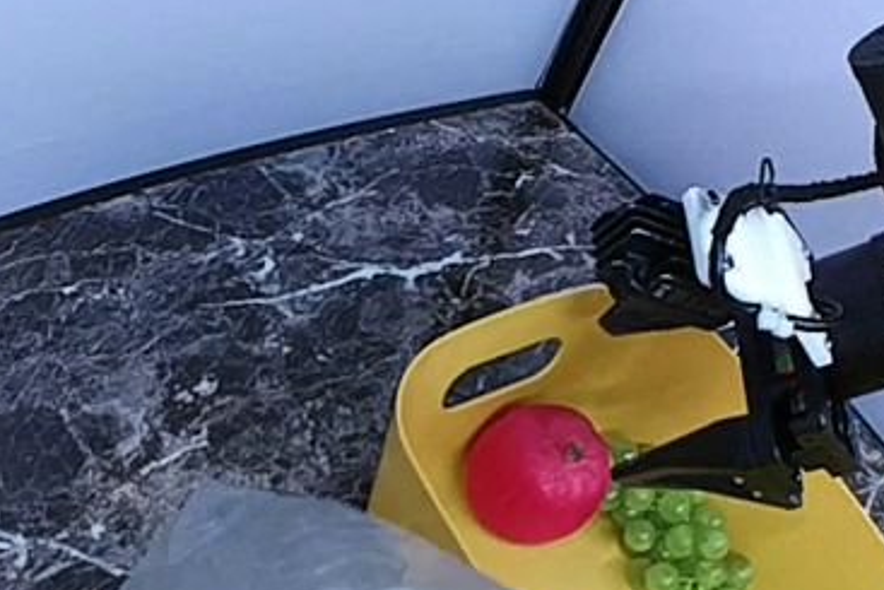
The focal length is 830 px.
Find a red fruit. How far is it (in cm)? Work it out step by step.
Position in the image: (535, 468)
Edges: (538, 405), (538, 543)
Apparent span = 543 - 405 = 138 px
Physical span ≈ 7.3 cm
Depth = focal length × physical span / apparent span = 830 × 7.3 / 138 = 43.9 cm
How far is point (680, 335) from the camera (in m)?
0.433
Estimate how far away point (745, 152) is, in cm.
68.3
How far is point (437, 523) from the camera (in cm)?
32.3
